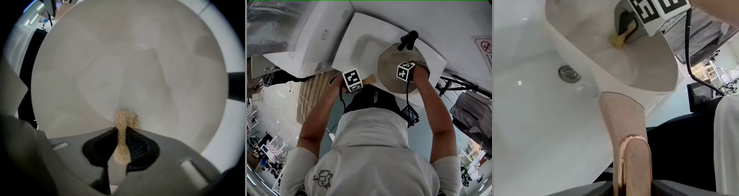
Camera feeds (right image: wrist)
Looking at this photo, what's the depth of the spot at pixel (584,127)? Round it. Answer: approximately 27 centimeters
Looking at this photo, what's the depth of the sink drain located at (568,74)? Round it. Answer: approximately 32 centimeters
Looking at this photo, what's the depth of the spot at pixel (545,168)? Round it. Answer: approximately 19 centimeters
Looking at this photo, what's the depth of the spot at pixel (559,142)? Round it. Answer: approximately 23 centimeters
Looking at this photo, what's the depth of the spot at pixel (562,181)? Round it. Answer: approximately 19 centimeters
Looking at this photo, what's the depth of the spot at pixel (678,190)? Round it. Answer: approximately 5 centimeters
